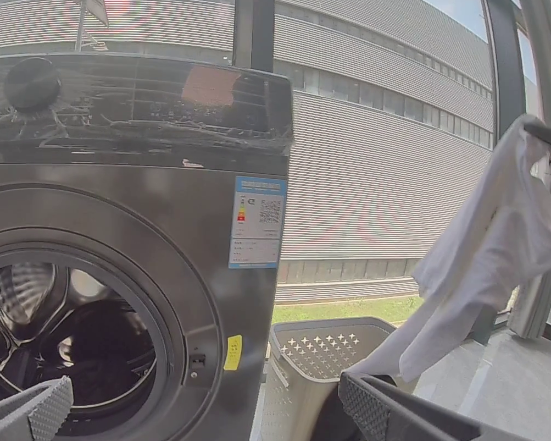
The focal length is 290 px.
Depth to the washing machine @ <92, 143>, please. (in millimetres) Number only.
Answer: 245
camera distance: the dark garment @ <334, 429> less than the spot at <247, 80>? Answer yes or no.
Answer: no
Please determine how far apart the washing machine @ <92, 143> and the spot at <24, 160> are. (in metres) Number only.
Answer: 0.076
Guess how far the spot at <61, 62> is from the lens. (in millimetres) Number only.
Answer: 222
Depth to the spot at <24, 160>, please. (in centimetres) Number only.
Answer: 21.6
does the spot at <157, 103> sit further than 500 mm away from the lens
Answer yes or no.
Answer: no
